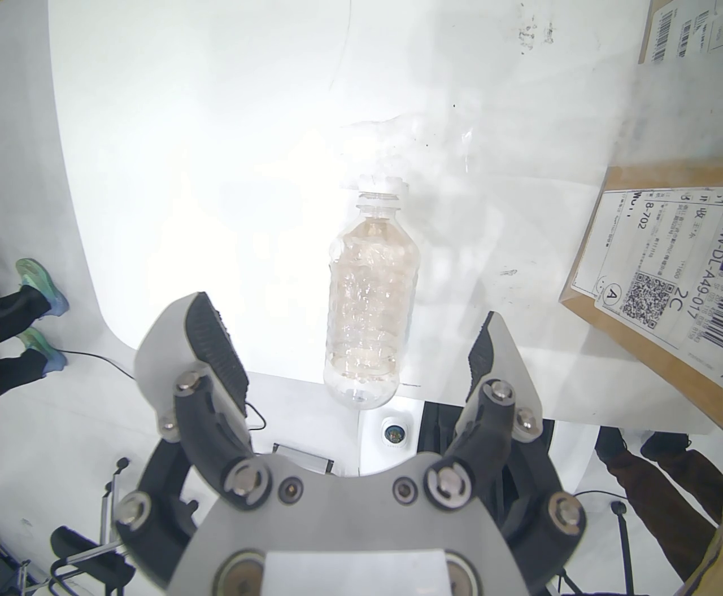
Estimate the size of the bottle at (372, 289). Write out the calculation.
True size: about 17.4 cm
Edge pixels: (367, 408), (378, 179)
Apparent size = sqrt((378 - 367)^2 + (408 - 179)^2) = 229 px
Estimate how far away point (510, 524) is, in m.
0.06
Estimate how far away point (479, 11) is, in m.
0.16
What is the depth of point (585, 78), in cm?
16.8
